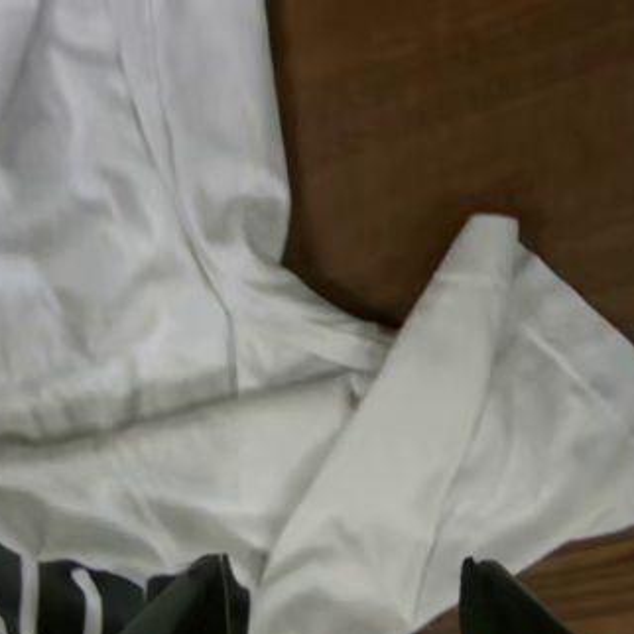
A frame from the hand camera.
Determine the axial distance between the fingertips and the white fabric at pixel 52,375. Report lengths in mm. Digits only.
157
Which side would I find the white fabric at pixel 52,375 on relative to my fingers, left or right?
left
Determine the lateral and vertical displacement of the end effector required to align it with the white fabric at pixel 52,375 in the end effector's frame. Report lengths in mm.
left by 124, down by 44
